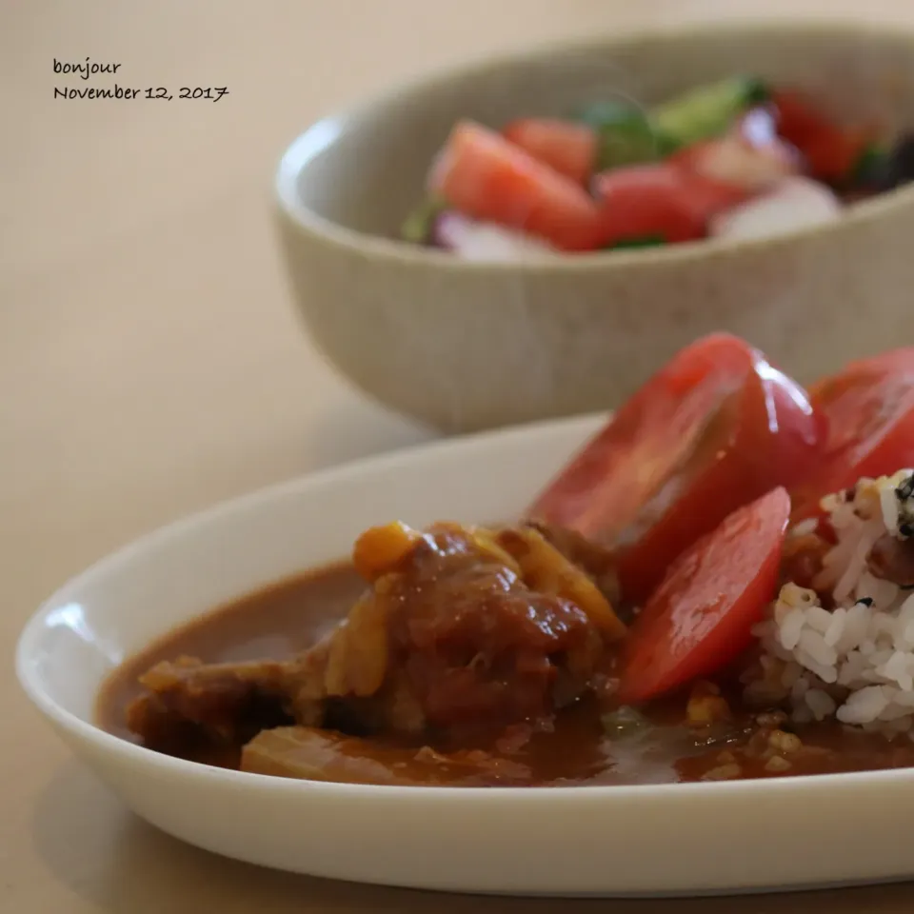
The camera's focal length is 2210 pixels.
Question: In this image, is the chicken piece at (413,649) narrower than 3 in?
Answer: yep

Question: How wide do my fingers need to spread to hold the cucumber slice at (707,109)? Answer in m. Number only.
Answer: 0.013

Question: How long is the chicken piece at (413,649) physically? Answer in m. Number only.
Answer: 0.082

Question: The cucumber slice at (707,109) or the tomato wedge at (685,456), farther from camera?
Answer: cucumber slice

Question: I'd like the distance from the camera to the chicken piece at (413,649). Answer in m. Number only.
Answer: 0.366

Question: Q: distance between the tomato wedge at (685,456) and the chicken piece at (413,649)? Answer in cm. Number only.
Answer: 6.3

